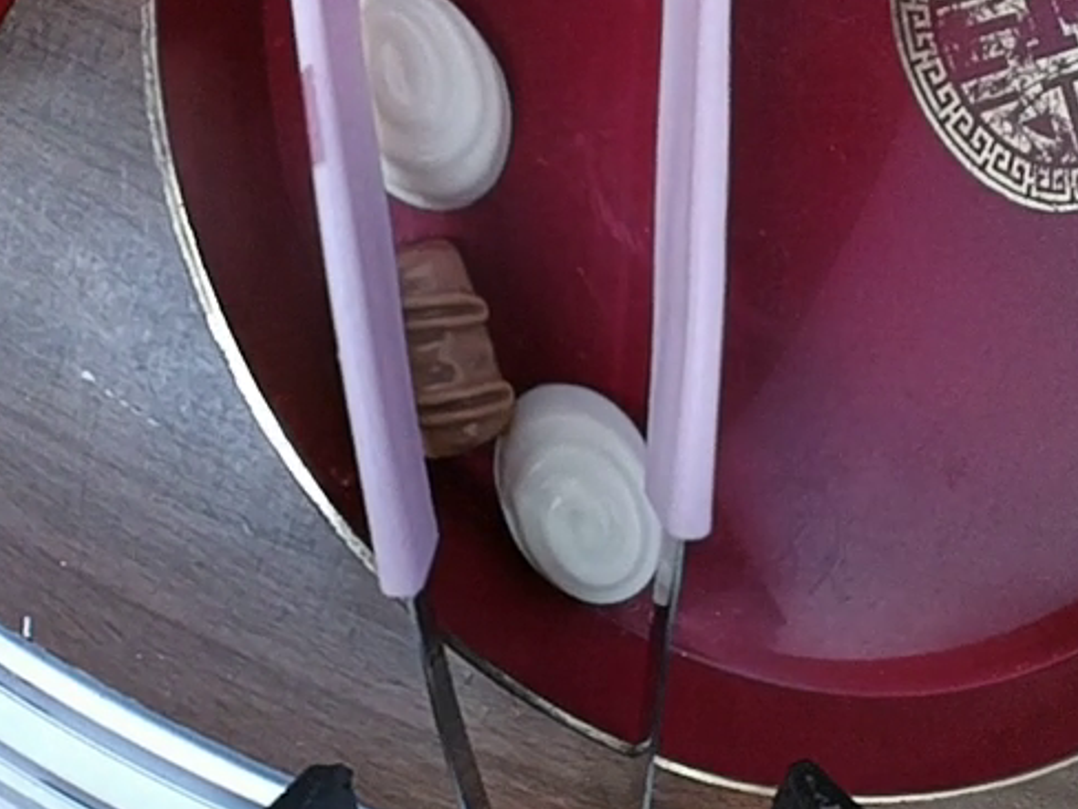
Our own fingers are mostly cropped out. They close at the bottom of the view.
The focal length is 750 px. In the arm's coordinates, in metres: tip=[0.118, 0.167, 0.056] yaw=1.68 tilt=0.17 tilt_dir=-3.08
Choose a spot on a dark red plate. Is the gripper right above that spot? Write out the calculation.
Dark red plate: pixel (970, 564)
Where the gripper would land: (556, 700)
Error right in the image ≈ 0.088 m
Error up in the image ≈ 0.007 m
Image right, in the arm's axes = (cos(yaw), sin(yaw)) = (cos(1.68), sin(1.68)) = (-0.109, 0.994)
Image up, in the arm's axes = (-sin(yaw), cos(yaw)) = (-0.994, -0.109)
Move = error right · image right + error up · image up = 0.088 · (-0.109, 0.994) + 0.007 · (-0.994, -0.109) = (-0.017, 0.087) m
Target = tip + move = (0.118, 0.167) + (-0.017, 0.087) = (0.101, 0.254) m
Length of the move = √((-0.017)² + 0.087²) = 0.089 m
Lined up (within 0.02 m)? 0.089 ≥ 0.02, so no
